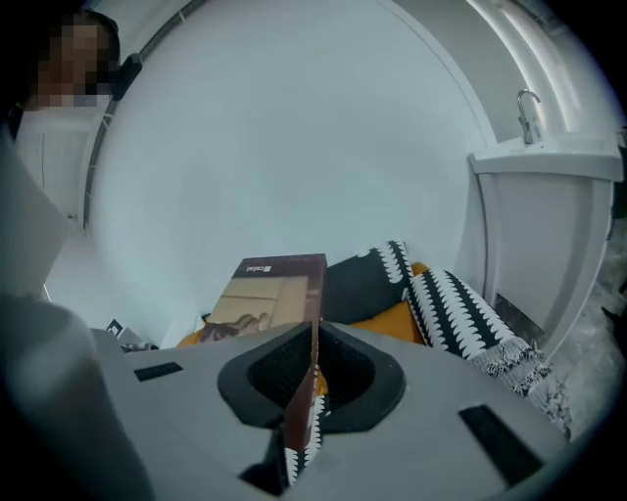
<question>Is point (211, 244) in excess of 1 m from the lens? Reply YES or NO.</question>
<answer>NO</answer>
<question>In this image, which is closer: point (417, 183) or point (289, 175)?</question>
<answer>point (417, 183)</answer>
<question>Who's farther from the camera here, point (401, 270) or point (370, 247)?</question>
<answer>point (370, 247)</answer>
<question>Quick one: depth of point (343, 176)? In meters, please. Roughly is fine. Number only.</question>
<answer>0.51</answer>
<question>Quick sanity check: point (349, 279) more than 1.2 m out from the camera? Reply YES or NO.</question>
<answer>NO</answer>
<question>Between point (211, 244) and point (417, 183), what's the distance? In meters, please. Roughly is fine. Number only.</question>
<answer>0.98</answer>
